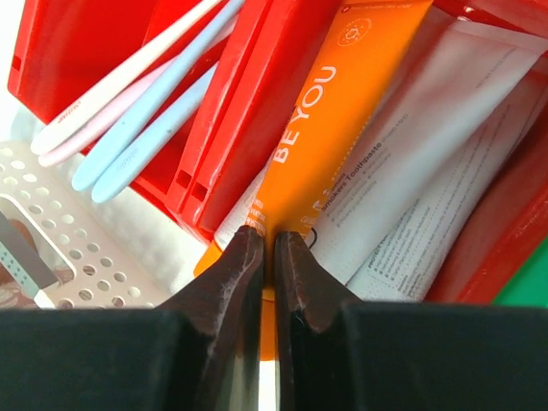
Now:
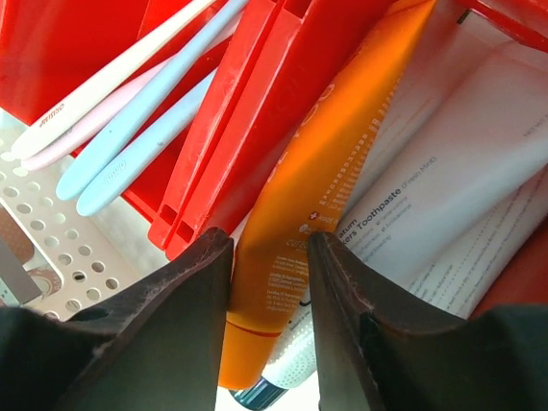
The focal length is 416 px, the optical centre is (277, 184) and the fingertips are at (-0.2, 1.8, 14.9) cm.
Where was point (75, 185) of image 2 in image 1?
[90, 175]
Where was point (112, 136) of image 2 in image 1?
[125, 127]
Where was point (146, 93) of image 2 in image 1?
[155, 87]
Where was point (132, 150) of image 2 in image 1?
[143, 138]
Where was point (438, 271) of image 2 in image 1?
[419, 213]
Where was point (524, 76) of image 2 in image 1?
[472, 43]
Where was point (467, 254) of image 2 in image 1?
[441, 197]
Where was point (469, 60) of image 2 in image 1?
[427, 37]
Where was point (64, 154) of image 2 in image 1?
[80, 148]
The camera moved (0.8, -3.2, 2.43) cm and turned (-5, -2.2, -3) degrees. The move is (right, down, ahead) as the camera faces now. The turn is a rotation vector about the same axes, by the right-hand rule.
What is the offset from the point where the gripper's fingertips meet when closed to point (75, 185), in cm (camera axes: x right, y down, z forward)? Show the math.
In image 1: (90, 175)
Lens distortion: small
Corrected for the turn = (90, 175) rotated by (5, 2.2, 3) degrees = (109, 130)
Disparity in y = 130 - 185 = -55 px
Pixels from centre = 130 - 184 = -54 px
Depth = (focal length * move down - pixels from centre * move ahead) / disparity = (416 * (-3.2) - (-54) * 2.43) / (-55) = (-1331.2 - (-131.22)) / (-55) = -1199.98 / (-55) = 21.8 cm
Right of the camera = (x - centre x) * depth / focal length = (75 - 277) * 21.8 / 416 = -10.6 cm
Down from the camera = (y - centre y) * depth / focal length = (185 - 184) * 21.8 / 416 = 0.1 cm
Offset = (right, down, depth) - fingertips = (-10.6, 0.1, 21.8) - (-0.2, 1.8, 14.9) = (-10.4, -1.7, 6.9) cm
Between the fingers? no
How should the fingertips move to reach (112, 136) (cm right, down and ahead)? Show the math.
In image 1: (125, 127)
Lens distortion: small
Corrected for the turn = (125, 127) rotated by (5, 2.2, 3) degrees = (145, 83)
Disparity in y = 83 - 136 = -53 px
Pixels from centre = 83 - 184 = -101 px
Depth = (focal length * move down - pixels from centre * move ahead) / disparity = (416 * (-3.2) - (-101) * 2.43) / (-53) = (-1331.2 - (-245.43)) / (-53) = -1085.77 / (-53) = 20.5 cm
Right of the camera = (x - centre x) * depth / focal length = (112 - 277) * 20.5 / 416 = -8.1 cm
Down from the camera = (y - centre y) * depth / focal length = (136 - 184) * 20.5 / 416 = -2.4 cm
Offset = (right, down, depth) - fingertips = (-8.1, -2.4, 20.5) - (-0.2, 1.8, 14.9) = (-7.9, -4.2, 5.6) cm
Between the fingers? no
